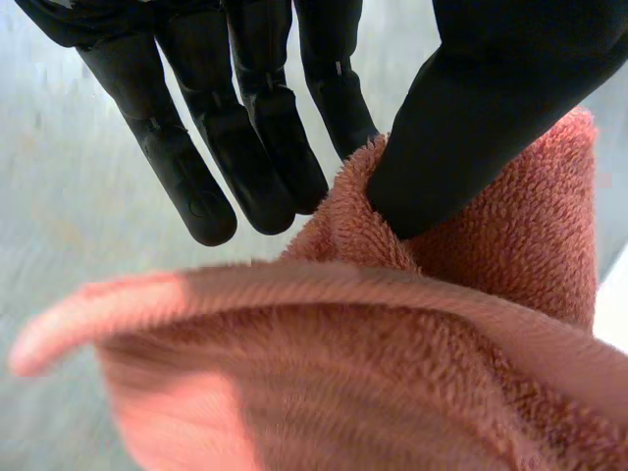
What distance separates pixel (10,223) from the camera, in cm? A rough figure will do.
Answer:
The depth is 49 cm.
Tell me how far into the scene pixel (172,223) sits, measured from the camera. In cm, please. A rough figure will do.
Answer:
About 52 cm from the camera.
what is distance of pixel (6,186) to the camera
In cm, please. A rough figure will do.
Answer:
Approximately 50 cm.
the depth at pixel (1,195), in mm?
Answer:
Pixel (1,195) sits about 493 mm away.
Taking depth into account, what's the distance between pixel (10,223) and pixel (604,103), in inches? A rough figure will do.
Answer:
Approximately 39 in.
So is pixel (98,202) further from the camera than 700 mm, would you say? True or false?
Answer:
false
